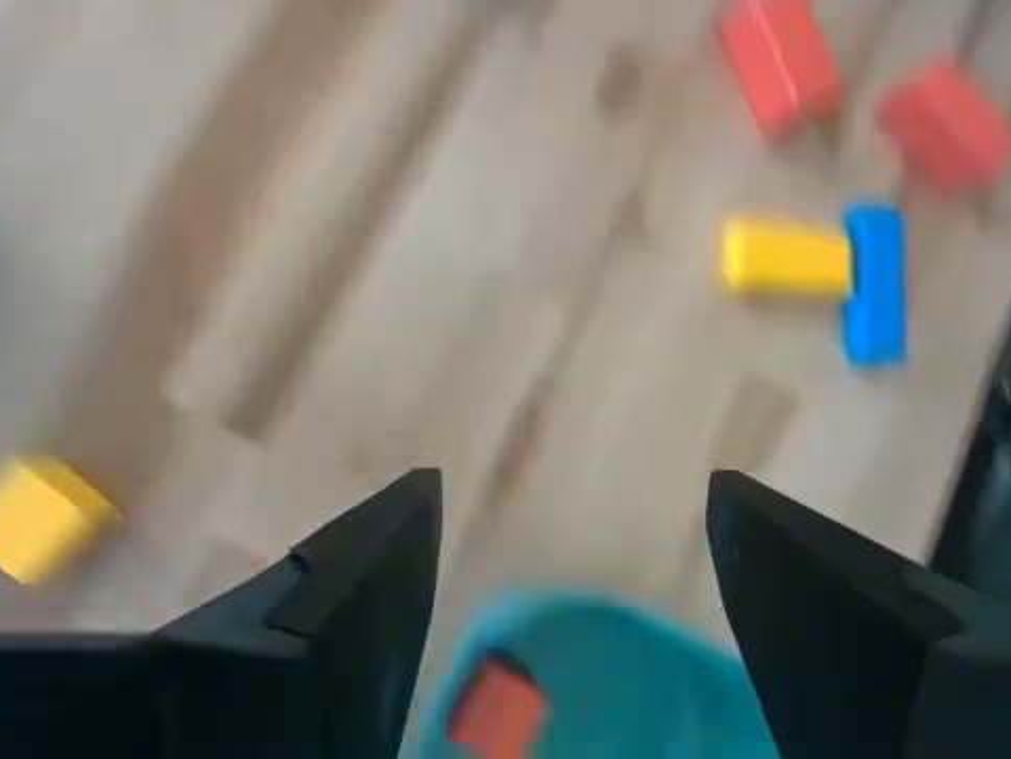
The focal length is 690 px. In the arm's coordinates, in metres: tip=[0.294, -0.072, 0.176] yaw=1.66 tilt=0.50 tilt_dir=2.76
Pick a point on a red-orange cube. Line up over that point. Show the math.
Red-orange cube: at (780, 53)
Going straight down, the gripper lands at: (441, 469)
Error right in the image ≈ 0.151 m
Error up in the image ≈ 0.192 m
Image right, in the arm's axes = (cos(yaw), sin(yaw)) = (cos(1.66), sin(1.66)) = (-0.089, 0.996)
Image up, in the arm's axes = (-sin(yaw), cos(yaw)) = (-0.996, -0.089)
Move = error right · image right + error up · image up = 0.151 · (-0.089, 0.996) + 0.192 · (-0.996, -0.089) = (-0.205, 0.133) m
New position = tip + move = (0.294, -0.072) + (-0.205, 0.133) = (0.089, 0.061) m
Distance to move = √((-0.205)² + 0.133²) = 0.244 m
Already lined up (within 0.02 m)? 0.244 ≥ 0.02, so no
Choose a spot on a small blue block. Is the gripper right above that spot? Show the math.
Small blue block: at (873, 308)
Going straight down, the gripper lands at: (441, 469)
Error right in the image ≈ 0.208 m
Error up in the image ≈ 0.078 m
Image right, in the arm's axes = (cos(yaw), sin(yaw)) = (cos(1.66), sin(1.66)) = (-0.089, 0.996)
Image up, in the arm's axes = (-sin(yaw), cos(yaw)) = (-0.996, -0.089)
Move = error right · image right + error up · image up = 0.208 · (-0.089, 0.996) + 0.078 · (-0.996, -0.089) = (-0.096, 0.200) m
New position = tip + move = (0.294, -0.072) + (-0.096, 0.200) = (0.198, 0.128) m
Distance to move = √((-0.096)² + 0.200²) = 0.222 m
Lined up (within 0.02 m)? 0.222 ≥ 0.02, so no
